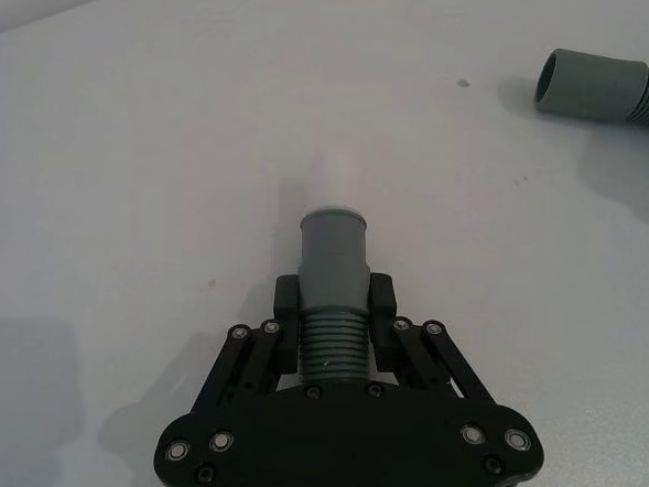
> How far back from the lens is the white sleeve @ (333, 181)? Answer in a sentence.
The white sleeve @ (333, 181) has a depth from the camera of 166 mm.
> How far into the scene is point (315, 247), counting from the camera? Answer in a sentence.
From the lens, point (315, 247) is about 157 mm away.
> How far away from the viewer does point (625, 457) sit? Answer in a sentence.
Measured from the camera, point (625, 457) is 148 mm away.
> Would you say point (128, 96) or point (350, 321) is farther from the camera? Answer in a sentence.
Of point (128, 96) and point (350, 321), the camera is farther from point (128, 96).
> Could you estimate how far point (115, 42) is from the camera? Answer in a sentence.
The depth of point (115, 42) is 223 mm.
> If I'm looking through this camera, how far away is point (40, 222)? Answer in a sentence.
The camera depth at point (40, 222) is 171 mm.
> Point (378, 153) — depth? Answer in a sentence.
Relative to the camera, point (378, 153) sits at a depth of 201 mm.
